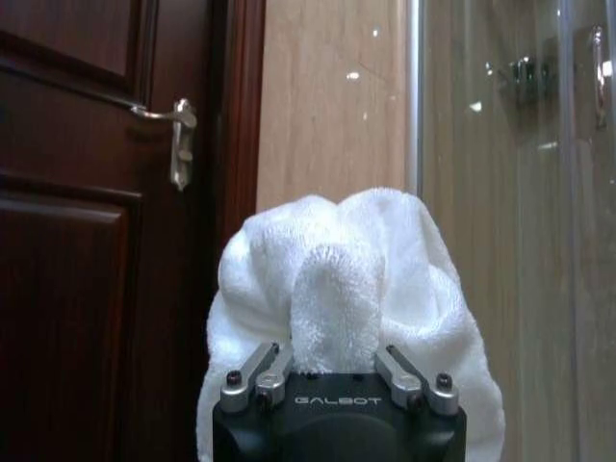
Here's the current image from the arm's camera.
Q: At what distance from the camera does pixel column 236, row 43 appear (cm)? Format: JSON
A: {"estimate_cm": 64.5}
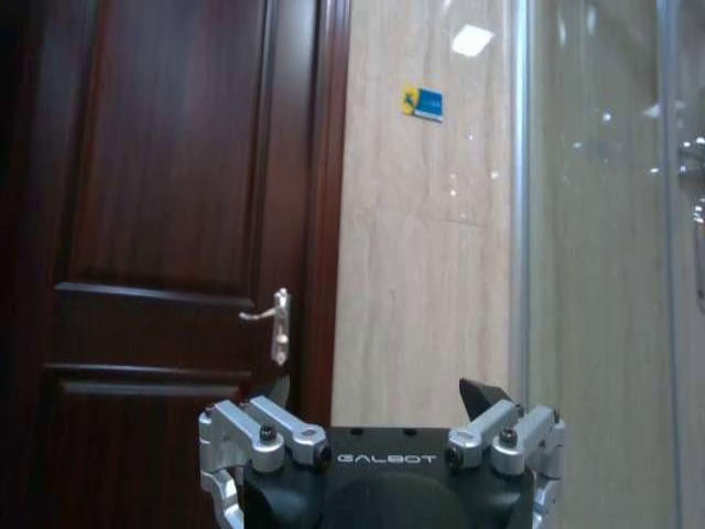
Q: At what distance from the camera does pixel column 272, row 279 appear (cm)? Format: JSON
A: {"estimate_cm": 94.7}
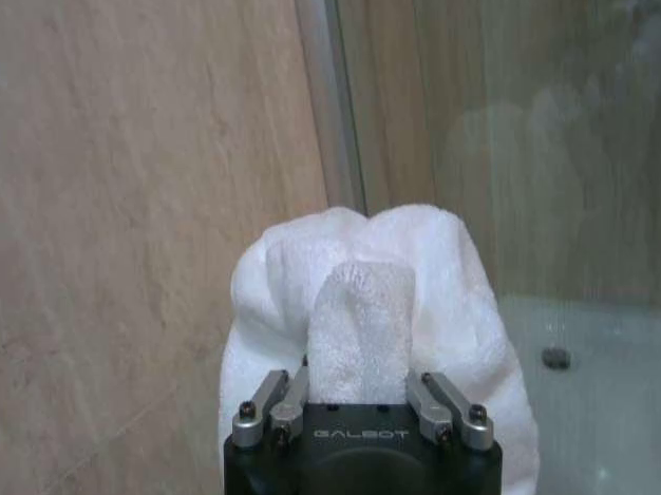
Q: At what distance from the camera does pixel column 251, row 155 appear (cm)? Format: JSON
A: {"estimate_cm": 37.8}
